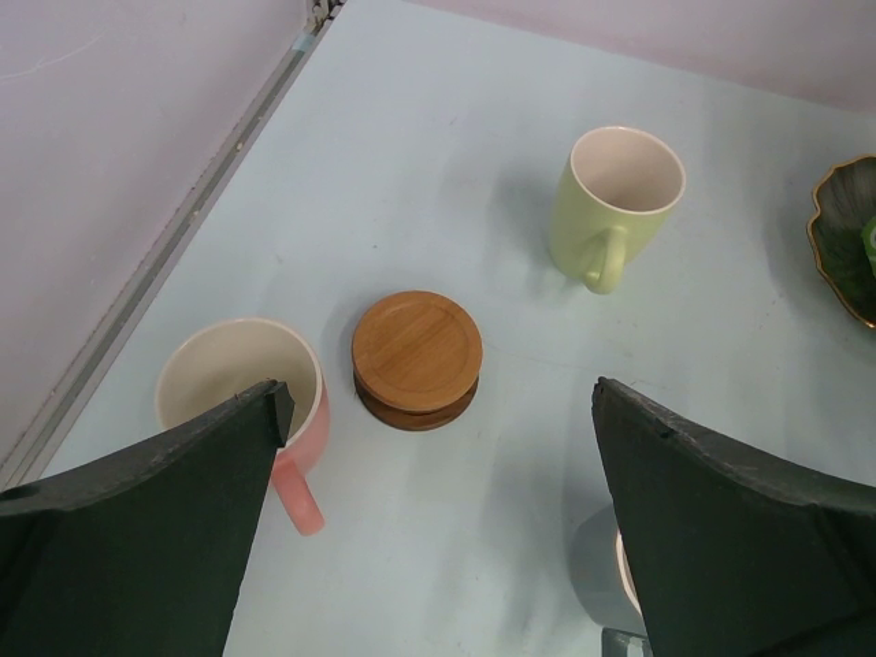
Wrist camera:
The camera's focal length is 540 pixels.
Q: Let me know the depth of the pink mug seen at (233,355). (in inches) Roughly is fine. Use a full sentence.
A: From where the picture was taken, the pink mug seen at (233,355) is about 12 inches away.
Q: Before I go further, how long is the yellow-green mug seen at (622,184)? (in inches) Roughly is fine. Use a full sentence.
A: Measured end to end, the yellow-green mug seen at (622,184) is approximately 5 inches.
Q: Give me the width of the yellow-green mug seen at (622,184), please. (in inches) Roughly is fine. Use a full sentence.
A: The width across the yellow-green mug seen at (622,184) works out to 3 inches.
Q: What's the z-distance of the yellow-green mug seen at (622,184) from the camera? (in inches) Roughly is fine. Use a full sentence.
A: From the viewpoint of this photo, the yellow-green mug seen at (622,184) is 16 inches away.
